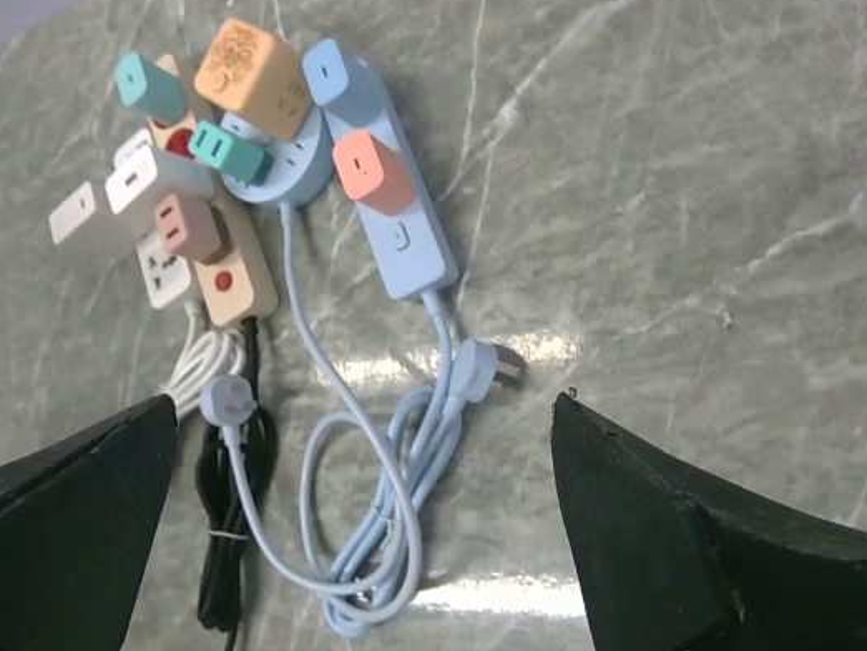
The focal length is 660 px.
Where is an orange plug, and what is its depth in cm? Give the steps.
Location: (376, 180)
Endpoints: (339, 140), (406, 207)
Span in pixels = sqrt((406 - 339)^2 + (207 - 140)^2) = 95 px
Real span: about 5.9 cm
Depth = focal length * real span / span in pixels = 660 * 5.9 / 95 = 41.0 cm
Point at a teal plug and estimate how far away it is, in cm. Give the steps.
Location: (150, 92)
Endpoints: (139, 109), (163, 69)
Span in pixels = sqrt((163 - 139)^2 + (109 - 69)^2) = 47 px
Real span: about 3.8 cm
Depth = focal length * real span / span in pixels = 660 * 3.8 / 47 = 53.4 cm
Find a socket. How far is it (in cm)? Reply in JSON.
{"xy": [412, 254], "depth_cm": 41.8}
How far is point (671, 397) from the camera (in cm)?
36.0
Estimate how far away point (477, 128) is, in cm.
43.4
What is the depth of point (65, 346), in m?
0.631
